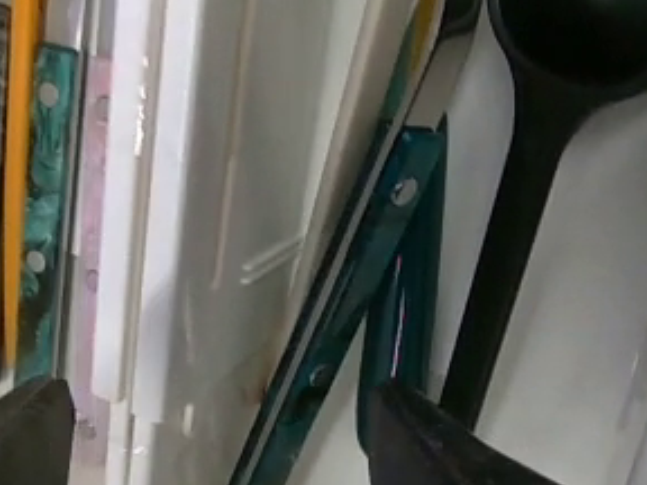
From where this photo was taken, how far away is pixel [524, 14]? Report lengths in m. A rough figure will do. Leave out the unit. 0.16
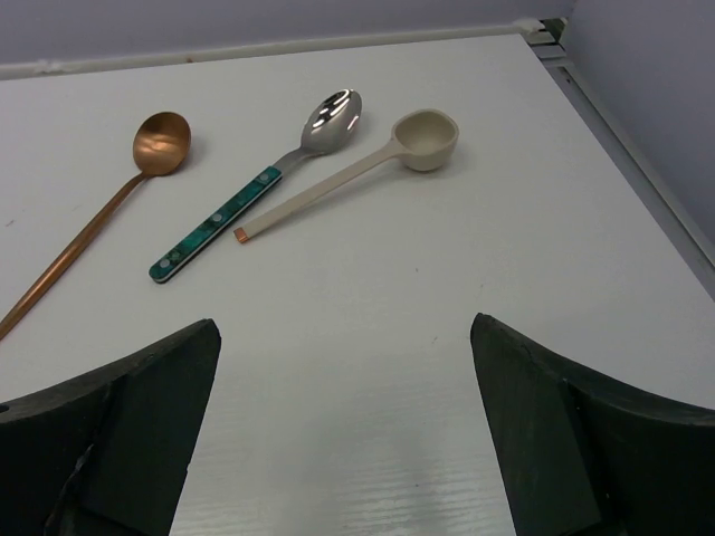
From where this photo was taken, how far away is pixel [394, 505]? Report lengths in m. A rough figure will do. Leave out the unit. 0.20
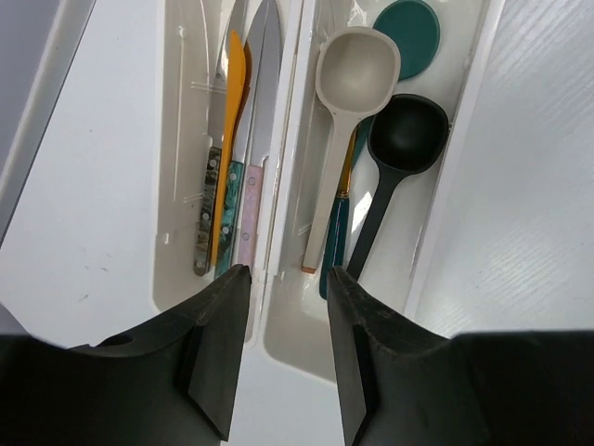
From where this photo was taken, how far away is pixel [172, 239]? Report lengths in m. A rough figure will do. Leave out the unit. 0.29
